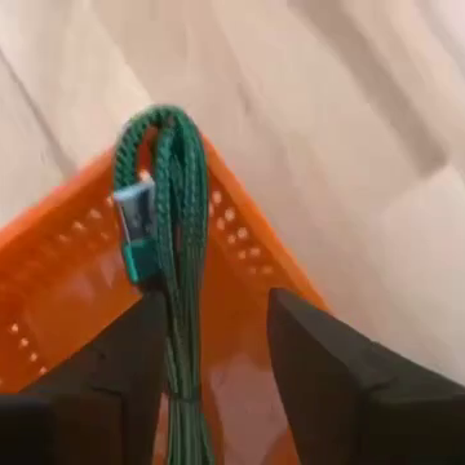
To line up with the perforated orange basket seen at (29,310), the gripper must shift left.
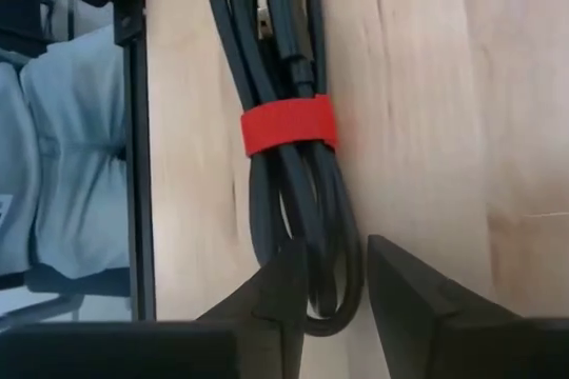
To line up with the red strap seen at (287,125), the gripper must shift left.
